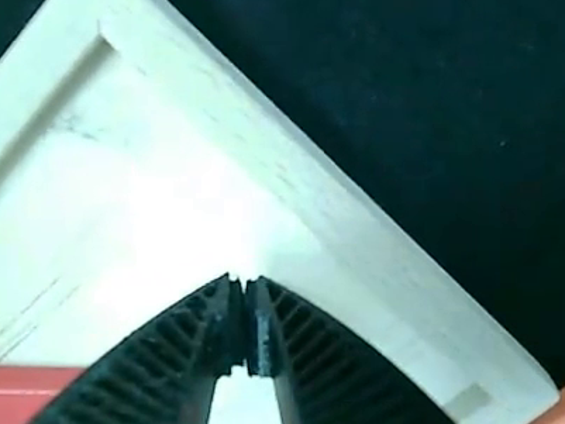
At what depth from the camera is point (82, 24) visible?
0.113m

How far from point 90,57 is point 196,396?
0.063 metres

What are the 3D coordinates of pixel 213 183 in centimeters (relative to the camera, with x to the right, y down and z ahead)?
(-1.3, -0.5, 12.4)

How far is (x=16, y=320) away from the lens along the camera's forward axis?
0.452 feet

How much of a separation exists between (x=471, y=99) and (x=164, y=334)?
70 mm

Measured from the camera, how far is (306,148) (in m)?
0.120

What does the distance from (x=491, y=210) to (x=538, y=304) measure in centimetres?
2.4

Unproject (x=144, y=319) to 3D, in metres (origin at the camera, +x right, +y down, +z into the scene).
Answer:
(-0.029, 0.023, 0.136)

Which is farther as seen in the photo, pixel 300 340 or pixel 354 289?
pixel 354 289

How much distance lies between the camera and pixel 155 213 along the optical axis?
12.7 centimetres

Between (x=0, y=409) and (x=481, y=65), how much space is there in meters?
0.123

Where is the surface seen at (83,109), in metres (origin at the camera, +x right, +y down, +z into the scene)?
(-0.037, -0.019, 0.120)

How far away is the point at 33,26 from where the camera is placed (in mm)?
114

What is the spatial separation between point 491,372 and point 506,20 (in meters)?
0.072

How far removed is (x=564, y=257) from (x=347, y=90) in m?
0.056

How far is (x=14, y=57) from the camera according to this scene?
0.380 ft

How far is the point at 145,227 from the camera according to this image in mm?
128

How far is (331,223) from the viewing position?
12.5 cm

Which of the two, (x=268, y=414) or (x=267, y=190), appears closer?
(x=267, y=190)

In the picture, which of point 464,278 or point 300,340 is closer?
point 300,340

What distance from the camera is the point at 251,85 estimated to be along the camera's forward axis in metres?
0.118
